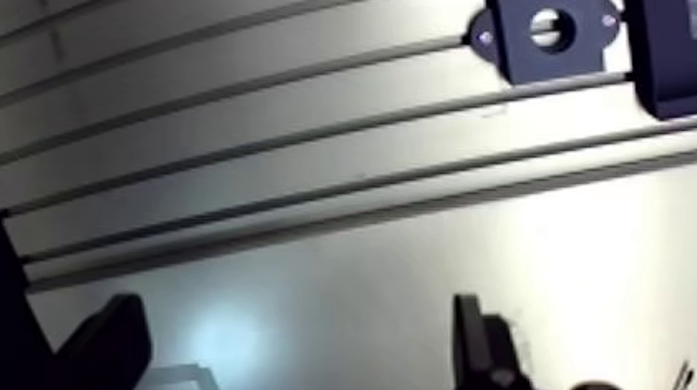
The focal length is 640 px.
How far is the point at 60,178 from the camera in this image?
20.77 inches

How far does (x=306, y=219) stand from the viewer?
0.531 m

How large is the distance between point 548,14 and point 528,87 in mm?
61

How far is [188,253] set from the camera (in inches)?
21.36

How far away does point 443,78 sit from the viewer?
0.481 metres

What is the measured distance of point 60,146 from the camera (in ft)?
1.696

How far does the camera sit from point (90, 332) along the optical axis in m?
0.145

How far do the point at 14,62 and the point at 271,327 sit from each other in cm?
33.1

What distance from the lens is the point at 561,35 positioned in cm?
45.2

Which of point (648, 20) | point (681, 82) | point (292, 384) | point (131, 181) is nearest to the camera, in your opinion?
point (648, 20)

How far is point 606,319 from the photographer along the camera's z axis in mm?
543

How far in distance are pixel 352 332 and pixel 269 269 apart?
9.4cm

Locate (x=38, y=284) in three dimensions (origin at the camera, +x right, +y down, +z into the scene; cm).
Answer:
(-30.5, 8.3, 56.7)

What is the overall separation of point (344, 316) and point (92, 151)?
0.864 ft

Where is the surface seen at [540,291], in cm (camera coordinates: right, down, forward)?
(16.8, 8.4, 53.7)

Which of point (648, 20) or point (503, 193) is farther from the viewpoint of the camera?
point (503, 193)

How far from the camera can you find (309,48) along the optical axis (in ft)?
1.569

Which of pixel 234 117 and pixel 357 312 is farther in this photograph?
pixel 357 312

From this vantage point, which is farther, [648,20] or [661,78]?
[661,78]

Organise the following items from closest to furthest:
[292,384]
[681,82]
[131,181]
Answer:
[681,82] → [131,181] → [292,384]

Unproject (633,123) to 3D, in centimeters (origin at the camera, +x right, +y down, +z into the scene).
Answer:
(23.2, -6.1, 48.4)

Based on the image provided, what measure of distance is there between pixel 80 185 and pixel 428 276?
0.317 metres

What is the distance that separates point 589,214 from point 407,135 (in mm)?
168
